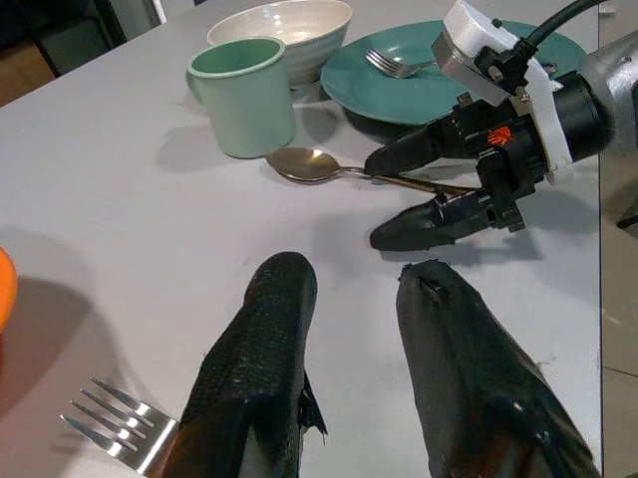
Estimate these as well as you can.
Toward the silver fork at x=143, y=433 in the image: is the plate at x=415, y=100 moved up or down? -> down
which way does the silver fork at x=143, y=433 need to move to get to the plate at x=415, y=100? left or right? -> right
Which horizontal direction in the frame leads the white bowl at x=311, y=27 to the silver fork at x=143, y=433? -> left
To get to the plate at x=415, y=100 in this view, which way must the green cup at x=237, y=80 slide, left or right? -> right
